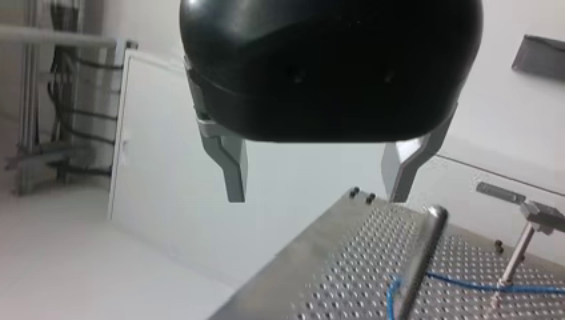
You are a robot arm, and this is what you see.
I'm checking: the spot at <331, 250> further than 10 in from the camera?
Yes
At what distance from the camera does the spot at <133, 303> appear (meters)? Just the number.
1.301
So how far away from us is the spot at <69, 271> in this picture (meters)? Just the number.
1.369
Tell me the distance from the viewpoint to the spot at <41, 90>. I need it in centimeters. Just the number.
172.8
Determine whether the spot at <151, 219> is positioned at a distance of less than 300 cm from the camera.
Yes
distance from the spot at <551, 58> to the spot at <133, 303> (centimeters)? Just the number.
149.8
